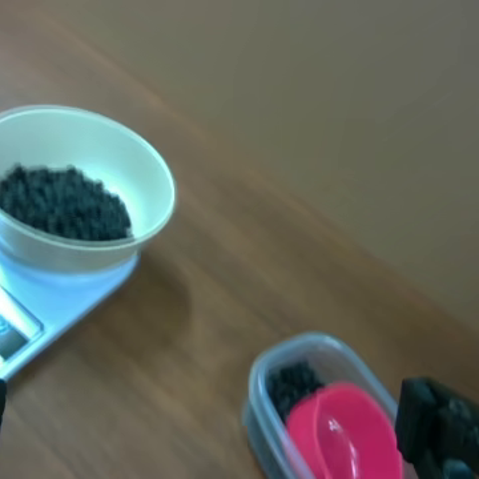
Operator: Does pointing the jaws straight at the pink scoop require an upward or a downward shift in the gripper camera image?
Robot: down
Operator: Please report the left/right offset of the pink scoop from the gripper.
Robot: right by 11.4 cm
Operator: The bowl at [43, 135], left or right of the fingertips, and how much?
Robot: left by 14.9 cm
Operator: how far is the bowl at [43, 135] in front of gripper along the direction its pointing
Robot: 33.3 cm
